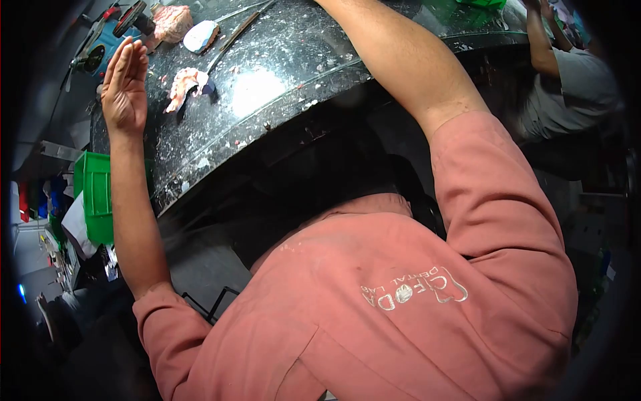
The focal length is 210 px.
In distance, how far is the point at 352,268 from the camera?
0.197 metres

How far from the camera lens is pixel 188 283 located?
41.11 inches

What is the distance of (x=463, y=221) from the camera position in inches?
5.53

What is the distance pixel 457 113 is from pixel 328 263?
20.9cm

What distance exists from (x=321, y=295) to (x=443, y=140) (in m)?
0.200

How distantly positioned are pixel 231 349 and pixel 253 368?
40 millimetres

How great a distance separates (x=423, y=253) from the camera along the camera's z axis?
187mm

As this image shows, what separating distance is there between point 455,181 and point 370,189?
271 mm

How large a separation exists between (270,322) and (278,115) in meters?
0.228

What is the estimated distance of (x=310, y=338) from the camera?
0.499 feet

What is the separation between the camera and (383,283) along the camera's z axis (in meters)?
0.177

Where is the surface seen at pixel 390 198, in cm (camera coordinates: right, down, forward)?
(13.4, -1.1, 41.5)

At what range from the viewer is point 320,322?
0.167m

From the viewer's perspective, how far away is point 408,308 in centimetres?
14.1

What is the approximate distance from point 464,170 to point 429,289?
10.1 cm

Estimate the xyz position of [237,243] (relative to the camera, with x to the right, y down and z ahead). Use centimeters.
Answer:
(-22.4, 10.1, 48.0)

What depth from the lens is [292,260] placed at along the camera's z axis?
0.928 feet

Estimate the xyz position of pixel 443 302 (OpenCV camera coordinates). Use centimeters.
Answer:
(8.9, 7.5, 12.4)
